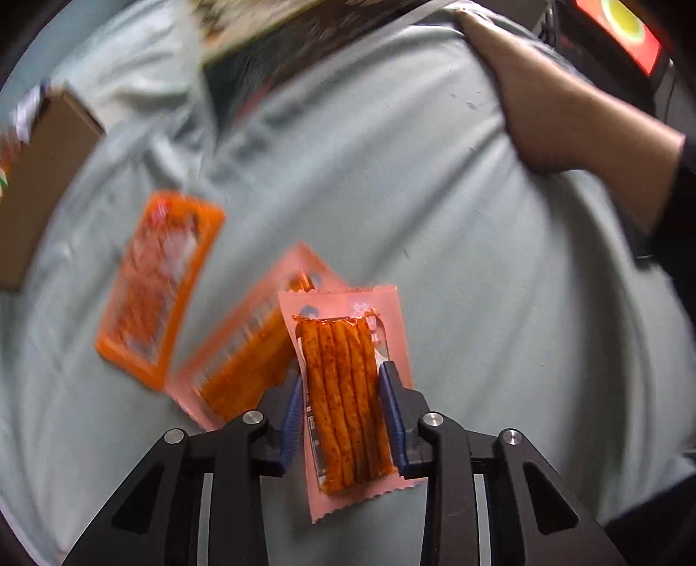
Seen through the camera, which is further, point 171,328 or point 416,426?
point 171,328

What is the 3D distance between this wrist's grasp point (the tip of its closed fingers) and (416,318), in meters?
0.064

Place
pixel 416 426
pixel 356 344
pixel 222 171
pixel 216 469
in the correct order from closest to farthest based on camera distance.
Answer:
pixel 216 469, pixel 416 426, pixel 356 344, pixel 222 171

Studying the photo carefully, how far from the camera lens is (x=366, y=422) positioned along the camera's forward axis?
0.366ft

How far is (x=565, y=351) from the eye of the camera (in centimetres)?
19.0

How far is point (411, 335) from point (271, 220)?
0.117m

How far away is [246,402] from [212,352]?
0.036 m

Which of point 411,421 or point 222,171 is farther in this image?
point 222,171

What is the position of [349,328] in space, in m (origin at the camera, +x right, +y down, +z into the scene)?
(0.002, 0.014, 0.123)

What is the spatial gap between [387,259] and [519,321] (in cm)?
12.1

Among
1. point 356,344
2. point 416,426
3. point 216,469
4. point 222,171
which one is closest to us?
point 216,469

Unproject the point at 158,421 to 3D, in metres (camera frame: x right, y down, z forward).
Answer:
(-0.126, 0.083, 0.134)

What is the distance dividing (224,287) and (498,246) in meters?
0.207

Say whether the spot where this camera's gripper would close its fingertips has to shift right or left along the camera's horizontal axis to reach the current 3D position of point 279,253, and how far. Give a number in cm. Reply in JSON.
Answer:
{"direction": "left", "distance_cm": 4.2}

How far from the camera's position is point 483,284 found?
7.23 inches

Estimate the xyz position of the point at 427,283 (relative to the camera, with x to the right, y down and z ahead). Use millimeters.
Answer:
(55, -10, 176)

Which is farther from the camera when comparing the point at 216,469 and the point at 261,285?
the point at 261,285

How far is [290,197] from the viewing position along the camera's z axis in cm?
16.9

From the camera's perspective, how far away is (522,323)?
0.185 metres

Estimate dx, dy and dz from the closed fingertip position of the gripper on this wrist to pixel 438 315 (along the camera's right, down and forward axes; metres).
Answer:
(0.062, -0.023, 0.043)

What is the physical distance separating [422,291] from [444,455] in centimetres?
12.6

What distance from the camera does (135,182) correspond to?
150 millimetres

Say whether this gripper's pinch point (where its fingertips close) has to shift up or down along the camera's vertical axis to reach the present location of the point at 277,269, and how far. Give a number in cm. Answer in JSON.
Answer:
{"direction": "up", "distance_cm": 5.2}

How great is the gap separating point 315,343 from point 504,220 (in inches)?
7.68

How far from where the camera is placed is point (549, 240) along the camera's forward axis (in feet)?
0.680

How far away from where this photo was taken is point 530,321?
18.7 cm

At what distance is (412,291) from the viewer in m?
0.173
